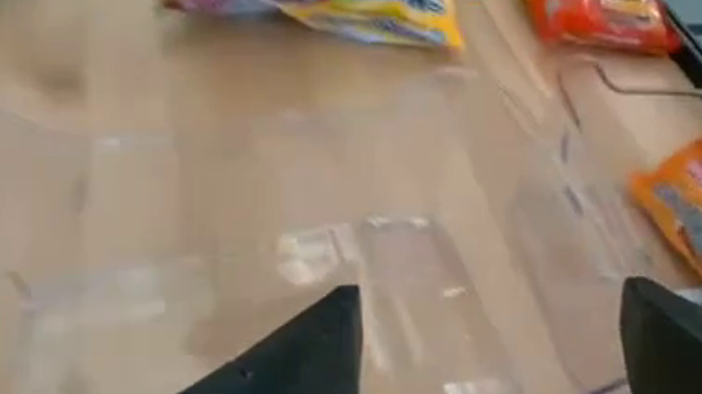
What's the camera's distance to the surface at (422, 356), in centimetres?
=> 31.0
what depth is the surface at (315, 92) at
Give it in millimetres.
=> 429
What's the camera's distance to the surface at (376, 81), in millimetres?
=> 445
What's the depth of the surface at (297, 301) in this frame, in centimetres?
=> 32.4
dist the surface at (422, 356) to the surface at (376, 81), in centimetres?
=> 21.6
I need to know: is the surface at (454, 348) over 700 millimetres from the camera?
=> nope
